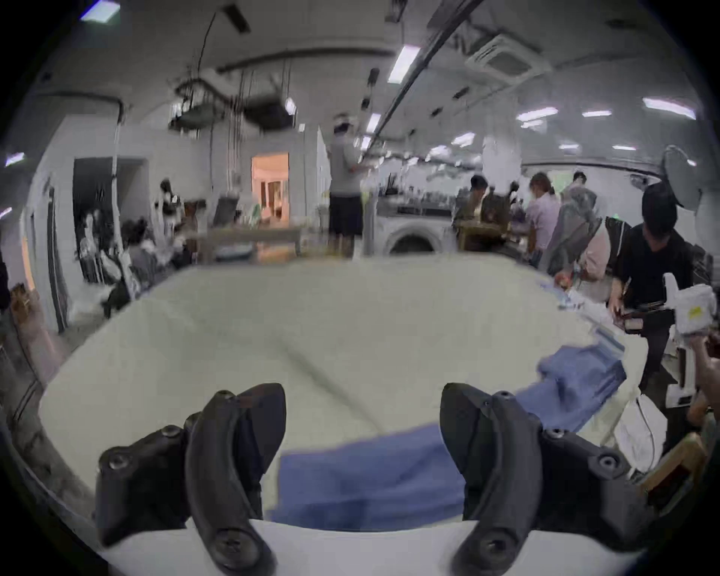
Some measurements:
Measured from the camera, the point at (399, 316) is 0.539 metres away.
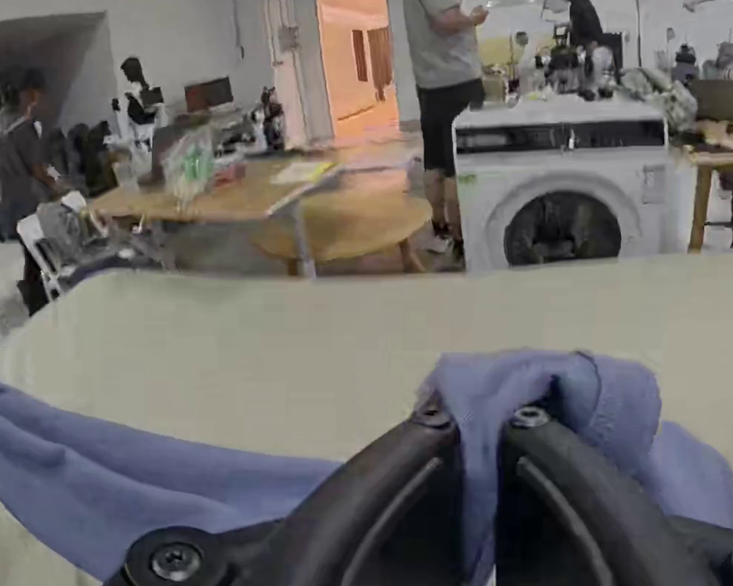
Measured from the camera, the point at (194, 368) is 0.752 metres away.
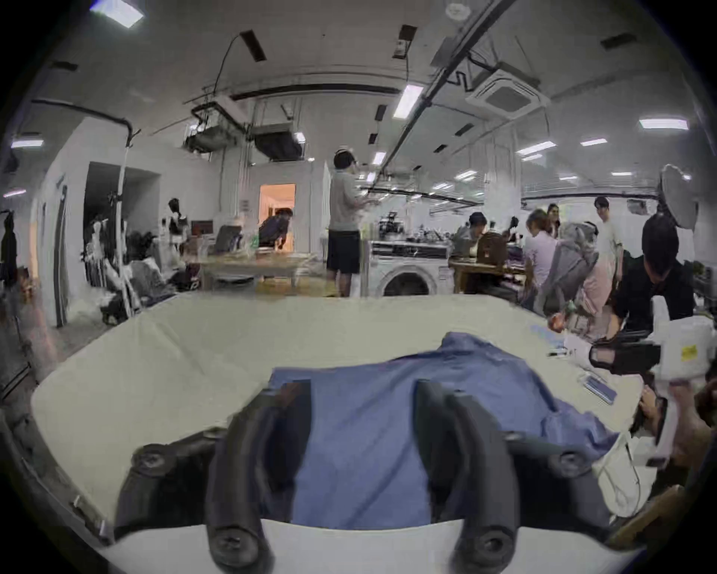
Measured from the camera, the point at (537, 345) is 0.580 metres away.
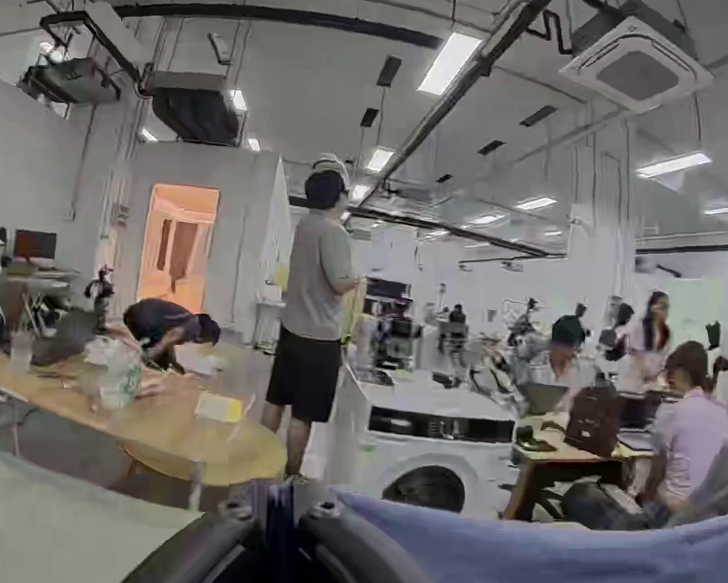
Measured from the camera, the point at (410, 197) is 8.695 metres away.
